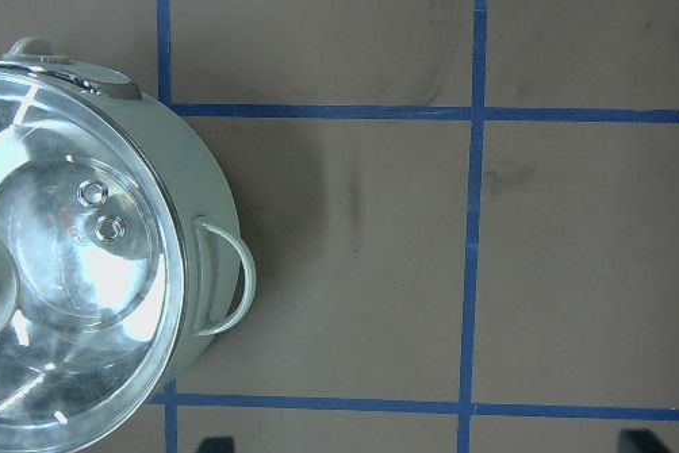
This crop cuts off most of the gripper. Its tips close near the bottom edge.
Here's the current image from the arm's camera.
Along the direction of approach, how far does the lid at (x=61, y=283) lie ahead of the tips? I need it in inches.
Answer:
11.4
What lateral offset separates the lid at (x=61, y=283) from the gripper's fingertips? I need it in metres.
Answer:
left: 0.238
